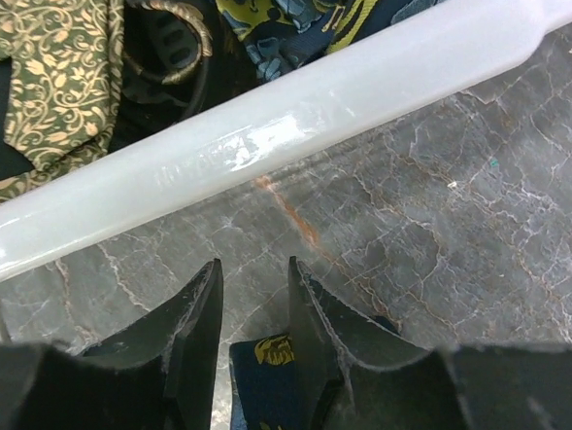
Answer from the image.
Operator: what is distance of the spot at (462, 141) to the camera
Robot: 0.183 m
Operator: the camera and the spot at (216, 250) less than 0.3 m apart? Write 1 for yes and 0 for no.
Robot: 1
